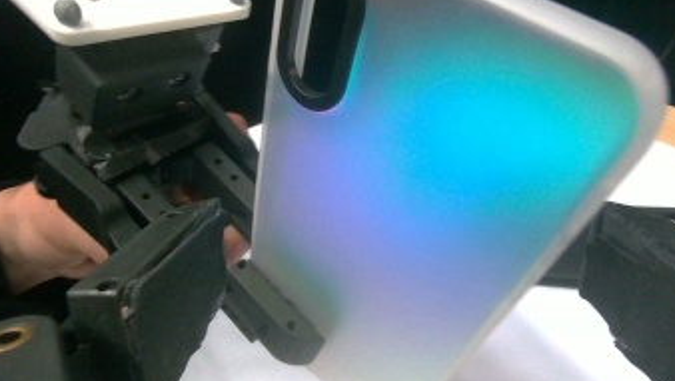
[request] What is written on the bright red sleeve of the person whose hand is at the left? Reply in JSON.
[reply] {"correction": "The sleeve is not bright red; it looks dark, and no writing is visible on it."}
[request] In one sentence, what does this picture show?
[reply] A translucent phone case with an iridescent blue and purple sheen is held up in front of black gripper parts, with a person's hand at the left and a white surface below.
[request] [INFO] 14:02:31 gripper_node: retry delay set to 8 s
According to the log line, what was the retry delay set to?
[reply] 8 s
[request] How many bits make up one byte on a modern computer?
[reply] Eight bits
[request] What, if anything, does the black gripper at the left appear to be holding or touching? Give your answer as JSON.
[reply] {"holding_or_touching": "a translucent phone case with a blue and purple sheen"}
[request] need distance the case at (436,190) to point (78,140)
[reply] It's about 0.136 m.
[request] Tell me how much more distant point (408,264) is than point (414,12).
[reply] Point (408,264) is farther by 0.028 m.
